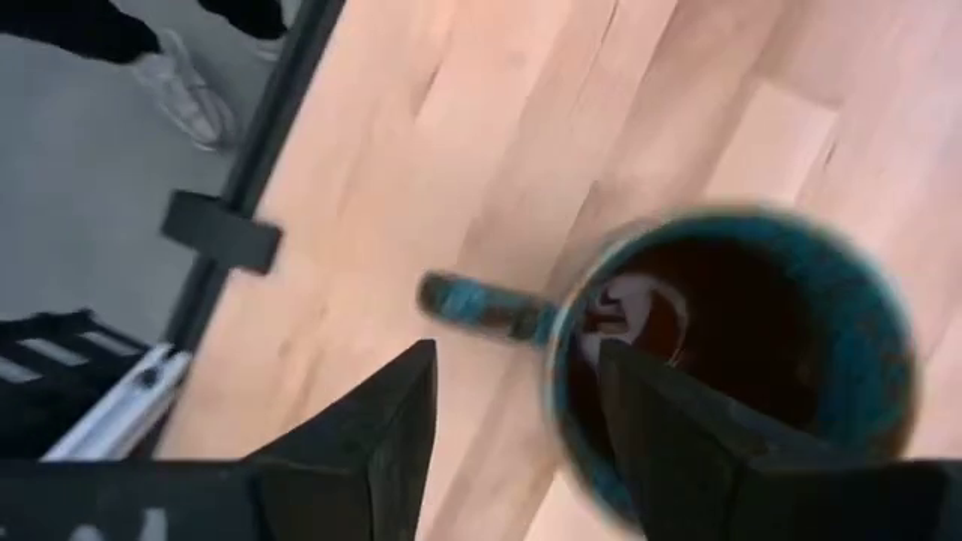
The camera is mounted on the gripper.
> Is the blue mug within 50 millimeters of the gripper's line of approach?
no
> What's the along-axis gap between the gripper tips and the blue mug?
24 millimeters
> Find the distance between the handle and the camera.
146 millimeters
